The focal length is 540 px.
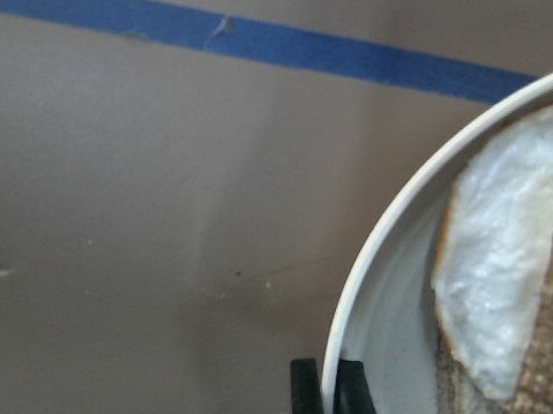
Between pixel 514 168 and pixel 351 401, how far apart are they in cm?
7.1

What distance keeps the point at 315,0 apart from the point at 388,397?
0.121 metres

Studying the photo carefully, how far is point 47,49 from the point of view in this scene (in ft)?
0.451

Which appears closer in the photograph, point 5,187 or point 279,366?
point 5,187

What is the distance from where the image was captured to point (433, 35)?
0.482 feet

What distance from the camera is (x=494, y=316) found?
14.2 centimetres

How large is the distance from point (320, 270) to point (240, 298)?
0.083ft

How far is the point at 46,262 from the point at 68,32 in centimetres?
6.3

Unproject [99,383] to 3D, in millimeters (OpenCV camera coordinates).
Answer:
(-54, 54, 164)

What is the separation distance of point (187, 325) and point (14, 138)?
0.234 feet

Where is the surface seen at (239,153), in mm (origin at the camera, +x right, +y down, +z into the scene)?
(-10, -15, 150)

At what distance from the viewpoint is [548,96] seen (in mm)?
137

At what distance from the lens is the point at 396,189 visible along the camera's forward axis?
0.515ft

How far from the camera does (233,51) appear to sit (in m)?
0.142

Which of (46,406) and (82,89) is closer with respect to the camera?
(82,89)

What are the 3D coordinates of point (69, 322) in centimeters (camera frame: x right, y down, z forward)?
(-6.1, 3.4, 15.8)

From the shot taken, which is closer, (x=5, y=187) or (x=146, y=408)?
(x=5, y=187)

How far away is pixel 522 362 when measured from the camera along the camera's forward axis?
0.431ft

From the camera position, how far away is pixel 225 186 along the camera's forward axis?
152 mm

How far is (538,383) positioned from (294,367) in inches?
2.49

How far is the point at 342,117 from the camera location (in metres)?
0.150
